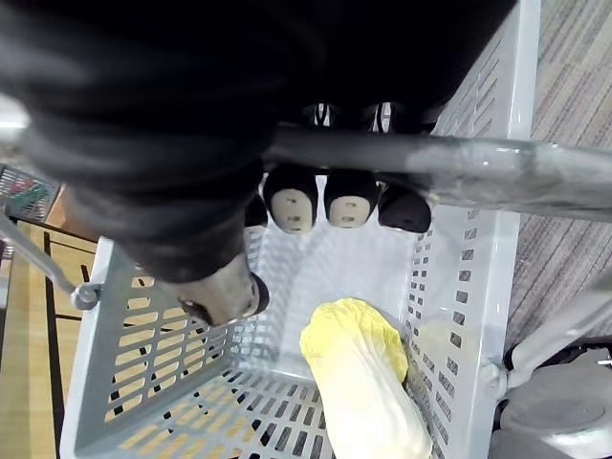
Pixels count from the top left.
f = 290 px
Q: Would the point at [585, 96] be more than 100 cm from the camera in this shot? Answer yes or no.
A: no
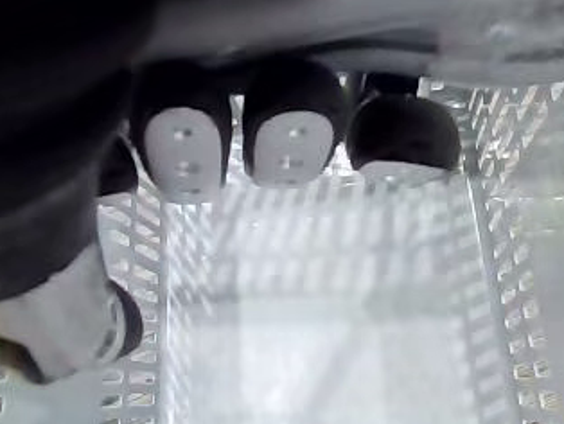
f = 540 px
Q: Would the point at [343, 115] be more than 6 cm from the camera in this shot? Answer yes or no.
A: yes
